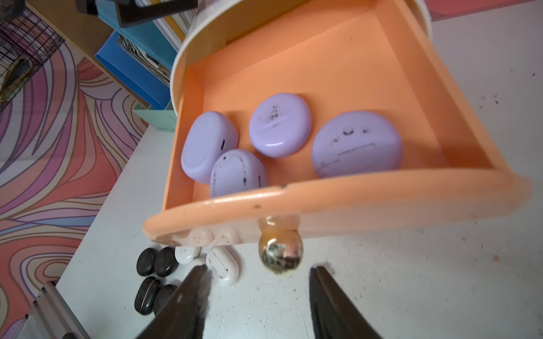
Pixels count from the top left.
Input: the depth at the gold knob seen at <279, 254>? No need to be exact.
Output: 9 centimetres
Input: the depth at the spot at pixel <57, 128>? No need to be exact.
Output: 50 centimetres
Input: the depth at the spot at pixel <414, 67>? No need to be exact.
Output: 11 centimetres
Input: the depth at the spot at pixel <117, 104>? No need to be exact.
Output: 61 centimetres
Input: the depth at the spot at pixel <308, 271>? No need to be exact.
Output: 26 centimetres
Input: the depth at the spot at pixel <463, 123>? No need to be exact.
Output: 9 centimetres
